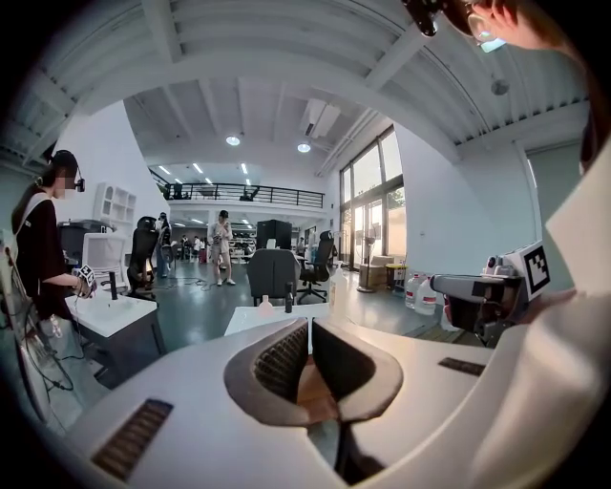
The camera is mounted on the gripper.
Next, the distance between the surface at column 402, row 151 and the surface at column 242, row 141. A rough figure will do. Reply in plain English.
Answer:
Close to 20 feet.
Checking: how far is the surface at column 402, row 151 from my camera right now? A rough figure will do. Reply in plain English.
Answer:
Somewhere near 9 feet.
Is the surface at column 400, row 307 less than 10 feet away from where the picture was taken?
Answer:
yes
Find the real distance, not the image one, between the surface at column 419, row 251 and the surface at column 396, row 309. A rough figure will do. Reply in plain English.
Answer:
Looks like 4 feet.
